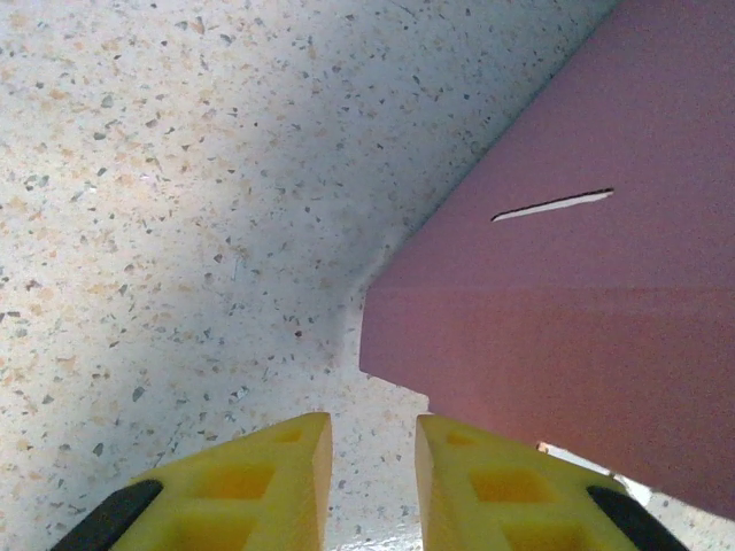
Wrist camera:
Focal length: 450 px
Prompt: What's the distance to point column 200, row 232 from the camera position? Answer in a sentence.
Response: Point column 200, row 232 lies at roughly 150 mm from the camera.

Prompt: What's the distance to point column 629, row 326 from the camera position? Answer in a sentence.
Response: Point column 629, row 326 lies at roughly 67 mm from the camera.

Prompt: What's the distance to point column 234, row 383 from the camera position? Answer in a sentence.
Response: Point column 234, row 383 lies at roughly 151 mm from the camera.

Prompt: What's the distance to point column 299, row 363 from the camera position? Answer in a sentence.
Response: Point column 299, row 363 lies at roughly 160 mm from the camera.

Prompt: What's the distance to point column 504, row 362 from the camera position? Answer in a sentence.
Response: Point column 504, row 362 lies at roughly 94 mm from the camera.

Prompt: What's the distance to point column 236, row 332 from the camera position? Answer in a sentence.
Response: Point column 236, row 332 lies at roughly 152 mm from the camera.

Prompt: Point column 629, row 326 to point column 354, row 214, how far? Answer in a sentence.
Response: In the real scene, point column 629, row 326 and point column 354, row 214 are separated by 119 mm, point to point.

